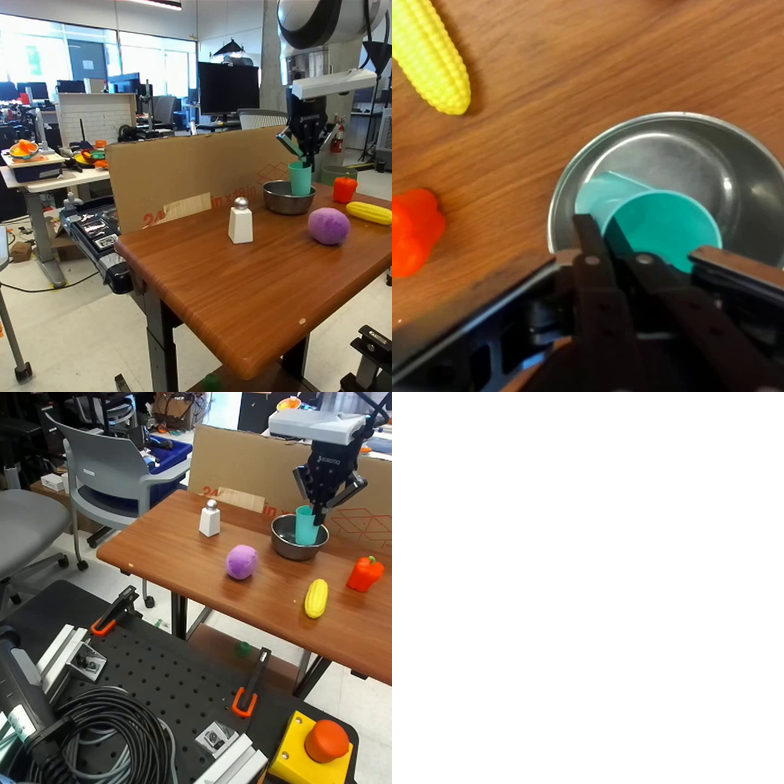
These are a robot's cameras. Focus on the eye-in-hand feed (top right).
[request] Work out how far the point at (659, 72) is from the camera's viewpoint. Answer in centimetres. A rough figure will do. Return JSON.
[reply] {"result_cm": 24}
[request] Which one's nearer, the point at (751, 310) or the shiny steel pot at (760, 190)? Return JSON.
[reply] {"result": "point at (751, 310)"}
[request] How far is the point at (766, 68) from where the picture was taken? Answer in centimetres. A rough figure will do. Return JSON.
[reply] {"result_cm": 24}
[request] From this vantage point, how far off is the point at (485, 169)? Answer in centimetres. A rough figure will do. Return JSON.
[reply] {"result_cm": 26}
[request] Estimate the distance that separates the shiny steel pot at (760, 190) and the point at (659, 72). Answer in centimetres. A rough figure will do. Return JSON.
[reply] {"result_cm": 8}
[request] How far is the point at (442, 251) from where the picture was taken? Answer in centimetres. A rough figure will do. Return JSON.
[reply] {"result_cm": 27}
